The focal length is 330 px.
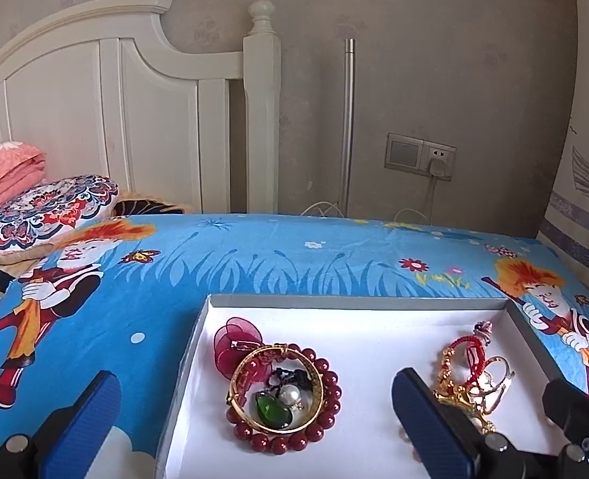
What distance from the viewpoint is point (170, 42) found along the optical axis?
2.460ft

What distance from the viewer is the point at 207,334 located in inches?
9.53

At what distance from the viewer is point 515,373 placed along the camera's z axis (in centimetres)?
22.9

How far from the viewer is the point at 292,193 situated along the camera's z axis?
0.87 metres

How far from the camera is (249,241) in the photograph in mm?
415

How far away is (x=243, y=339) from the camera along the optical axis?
8.82 inches

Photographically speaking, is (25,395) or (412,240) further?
(412,240)

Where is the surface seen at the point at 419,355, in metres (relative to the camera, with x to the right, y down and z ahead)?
(0.106, 0.093, 0.249)

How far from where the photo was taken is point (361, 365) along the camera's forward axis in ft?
0.78

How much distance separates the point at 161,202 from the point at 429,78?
753 mm

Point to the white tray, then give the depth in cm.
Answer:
(311, 464), 16.4 cm

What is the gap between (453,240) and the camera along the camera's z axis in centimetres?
47.7

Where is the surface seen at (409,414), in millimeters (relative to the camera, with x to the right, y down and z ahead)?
(37, 52, 87)

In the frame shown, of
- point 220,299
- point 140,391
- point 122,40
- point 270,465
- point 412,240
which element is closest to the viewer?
point 270,465

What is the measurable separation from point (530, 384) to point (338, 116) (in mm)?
702

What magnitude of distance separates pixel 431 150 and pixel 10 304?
2.845 feet

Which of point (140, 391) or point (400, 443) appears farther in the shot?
point (140, 391)

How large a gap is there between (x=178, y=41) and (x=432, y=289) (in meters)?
0.85
